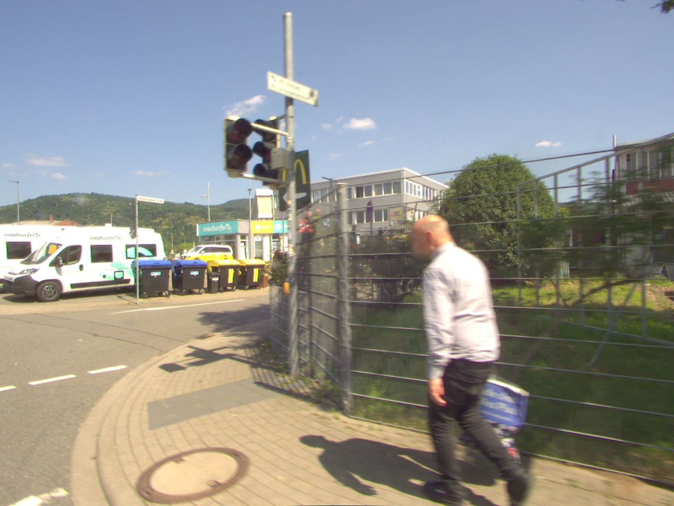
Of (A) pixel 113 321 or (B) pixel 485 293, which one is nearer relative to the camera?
(B) pixel 485 293

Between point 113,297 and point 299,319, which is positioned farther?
point 113,297

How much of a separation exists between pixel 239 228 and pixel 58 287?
28963mm

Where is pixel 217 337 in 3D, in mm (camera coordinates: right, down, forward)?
(-2454, 1670, 8470)

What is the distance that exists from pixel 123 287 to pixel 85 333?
9.36 m

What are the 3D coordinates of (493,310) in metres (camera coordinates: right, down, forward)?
(0.85, 0.30, 2.26)

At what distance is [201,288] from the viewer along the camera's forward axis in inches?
704

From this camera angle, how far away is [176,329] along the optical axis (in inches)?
366

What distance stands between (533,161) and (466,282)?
132cm

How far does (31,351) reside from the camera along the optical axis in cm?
686

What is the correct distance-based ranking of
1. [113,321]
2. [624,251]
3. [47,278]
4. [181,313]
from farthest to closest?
[47,278], [181,313], [113,321], [624,251]

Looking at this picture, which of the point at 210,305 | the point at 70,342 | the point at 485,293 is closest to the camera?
the point at 485,293

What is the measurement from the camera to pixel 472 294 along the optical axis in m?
2.18

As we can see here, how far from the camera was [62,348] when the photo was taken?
7117 millimetres

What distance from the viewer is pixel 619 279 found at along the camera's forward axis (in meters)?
2.76

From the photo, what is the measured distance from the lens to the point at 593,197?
288 cm

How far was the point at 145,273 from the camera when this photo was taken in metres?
16.0

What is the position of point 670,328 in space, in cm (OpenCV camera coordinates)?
(624, 135, 773)

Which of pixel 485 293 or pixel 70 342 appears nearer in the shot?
pixel 485 293

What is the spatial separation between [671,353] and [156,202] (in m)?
15.2

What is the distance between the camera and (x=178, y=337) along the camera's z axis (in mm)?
8561

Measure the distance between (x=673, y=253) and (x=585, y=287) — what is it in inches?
22.0

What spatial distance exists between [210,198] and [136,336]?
42.5 m
